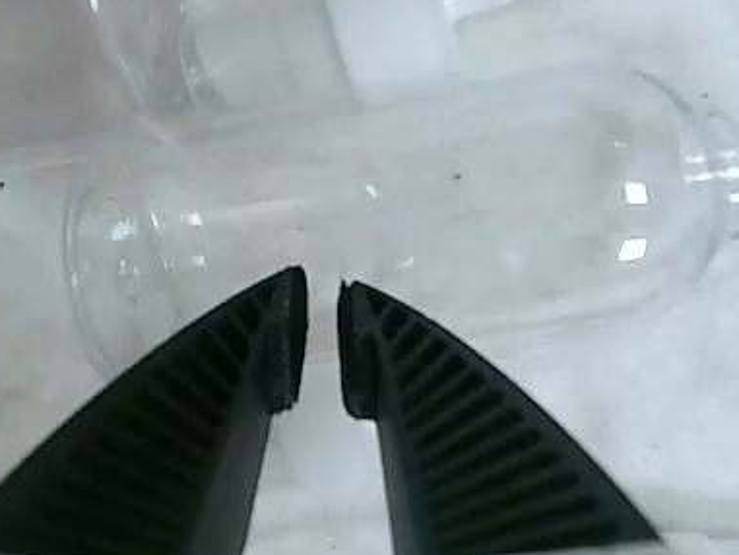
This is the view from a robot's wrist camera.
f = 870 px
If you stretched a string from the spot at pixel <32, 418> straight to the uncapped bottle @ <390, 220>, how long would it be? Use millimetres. A straight line from the spot at pixel <32, 418> to the uncapped bottle @ <390, 220> would be 82 mm long.
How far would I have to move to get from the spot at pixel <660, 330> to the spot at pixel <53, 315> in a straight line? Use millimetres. The vector from the spot at pixel <660, 330> to the spot at pixel <53, 315> has a length of 114 mm.
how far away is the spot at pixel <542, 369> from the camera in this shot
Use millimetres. The camera is separated from the spot at pixel <542, 369> by 170 mm.
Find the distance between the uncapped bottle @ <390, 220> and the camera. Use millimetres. From where the picture was taken, the uncapped bottle @ <390, 220> is about 157 mm away.
